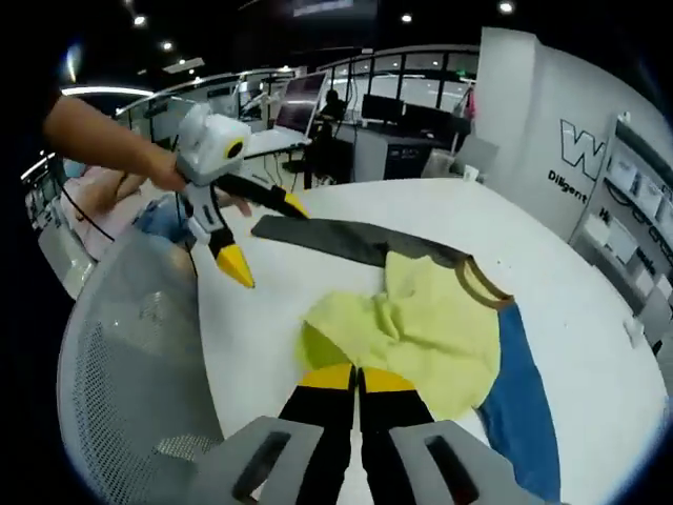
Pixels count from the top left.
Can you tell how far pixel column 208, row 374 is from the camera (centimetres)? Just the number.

21.2

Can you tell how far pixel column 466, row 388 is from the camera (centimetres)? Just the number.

22.0

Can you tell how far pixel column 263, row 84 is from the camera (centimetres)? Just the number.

418.2

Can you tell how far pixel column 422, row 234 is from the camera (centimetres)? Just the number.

49.1

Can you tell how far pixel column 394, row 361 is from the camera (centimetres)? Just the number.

25.4

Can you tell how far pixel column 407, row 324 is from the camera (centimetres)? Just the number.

27.0

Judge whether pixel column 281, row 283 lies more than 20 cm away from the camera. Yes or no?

Yes.

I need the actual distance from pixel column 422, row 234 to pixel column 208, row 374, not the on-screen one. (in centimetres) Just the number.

48.8

